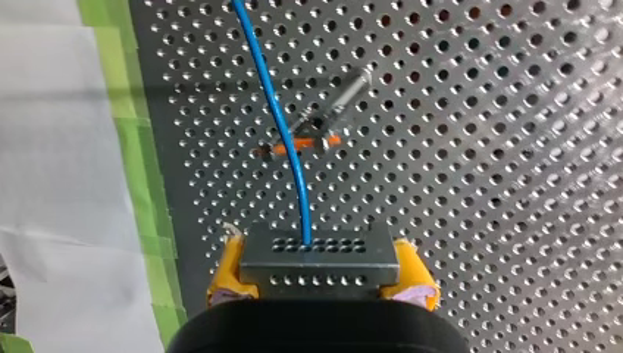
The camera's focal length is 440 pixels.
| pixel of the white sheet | column 52, row 147 |
